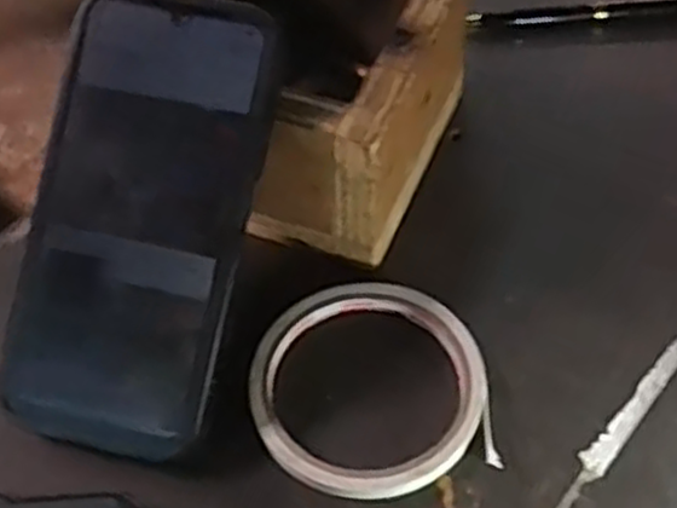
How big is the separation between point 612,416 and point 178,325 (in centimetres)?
17.2

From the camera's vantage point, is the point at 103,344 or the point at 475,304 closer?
the point at 103,344

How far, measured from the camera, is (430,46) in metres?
0.37

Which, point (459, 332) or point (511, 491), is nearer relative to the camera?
point (511, 491)

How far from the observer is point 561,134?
44.7 centimetres

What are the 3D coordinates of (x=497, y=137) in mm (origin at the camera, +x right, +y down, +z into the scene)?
(78, -57, 447)

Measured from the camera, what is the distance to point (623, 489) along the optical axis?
332 mm

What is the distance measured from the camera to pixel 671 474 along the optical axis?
33.4 cm

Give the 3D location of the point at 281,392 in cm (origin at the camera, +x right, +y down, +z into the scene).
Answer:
(-2.3, 5.5, 36.0)

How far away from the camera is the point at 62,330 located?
0.35 m

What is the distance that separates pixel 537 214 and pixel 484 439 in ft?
0.40

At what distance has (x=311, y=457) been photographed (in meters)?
0.34

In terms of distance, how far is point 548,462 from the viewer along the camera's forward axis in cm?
33.9

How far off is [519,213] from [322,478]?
0.522 ft

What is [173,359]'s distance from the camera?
1.116 feet

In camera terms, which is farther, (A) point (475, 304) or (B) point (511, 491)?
(A) point (475, 304)

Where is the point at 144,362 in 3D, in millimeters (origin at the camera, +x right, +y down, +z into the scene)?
(-73, 41, 342)

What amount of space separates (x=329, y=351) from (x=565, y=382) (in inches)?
3.80

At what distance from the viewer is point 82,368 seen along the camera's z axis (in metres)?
0.34

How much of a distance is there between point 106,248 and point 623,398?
21.0cm

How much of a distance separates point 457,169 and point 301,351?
0.404 ft
